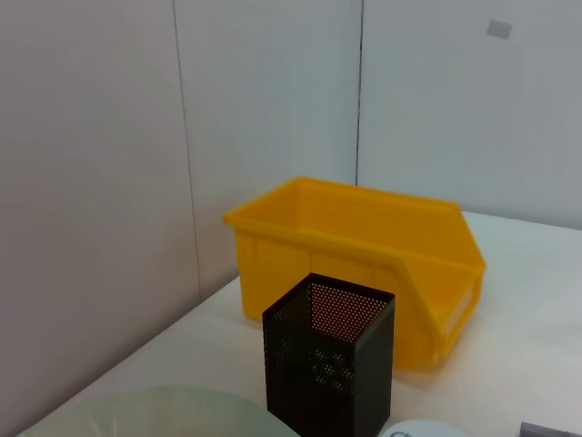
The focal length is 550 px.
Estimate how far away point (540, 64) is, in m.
0.746
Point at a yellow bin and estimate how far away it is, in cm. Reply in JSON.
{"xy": [364, 247], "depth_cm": 45.2}
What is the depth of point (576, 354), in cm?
51.4
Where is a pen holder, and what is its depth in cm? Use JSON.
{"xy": [329, 365], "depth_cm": 36.4}
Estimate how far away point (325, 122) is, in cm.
80.0
